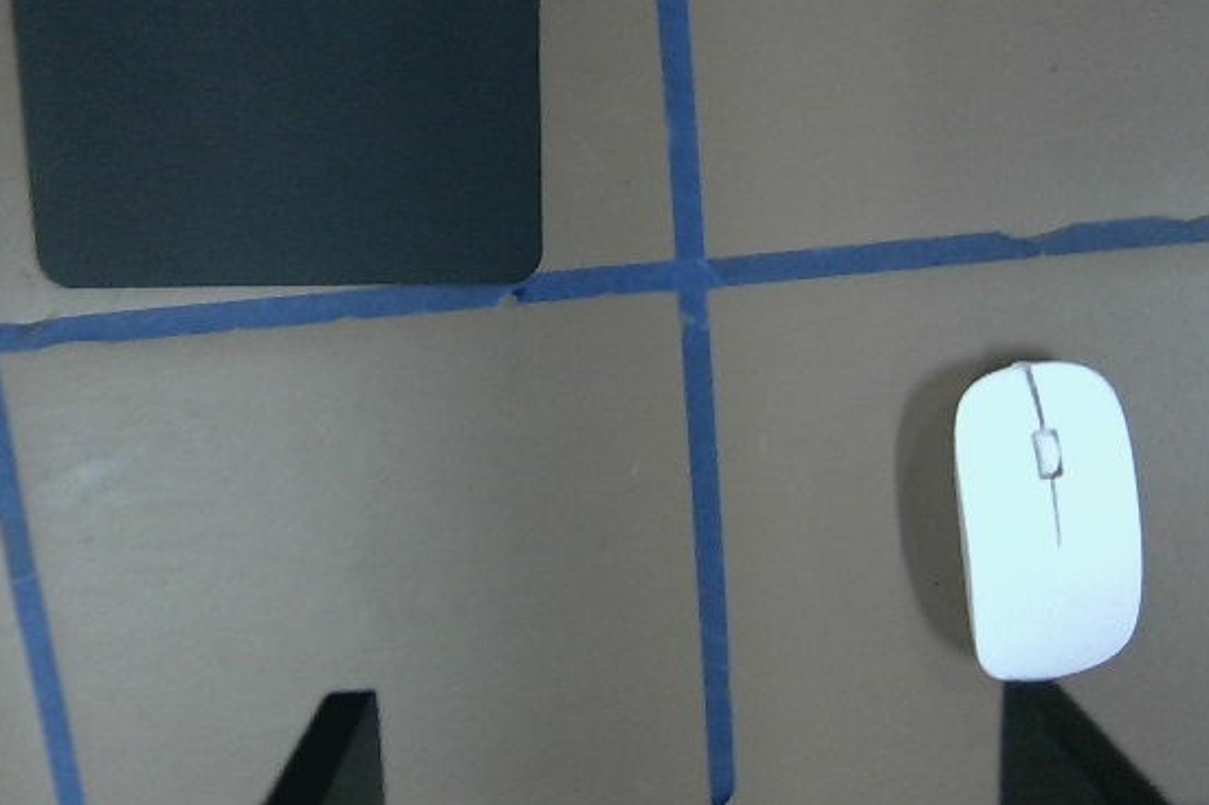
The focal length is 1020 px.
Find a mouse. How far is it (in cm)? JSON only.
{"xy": [1047, 471], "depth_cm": 32.6}
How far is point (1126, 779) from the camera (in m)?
0.116
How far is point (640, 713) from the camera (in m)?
0.367
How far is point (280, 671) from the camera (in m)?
0.362
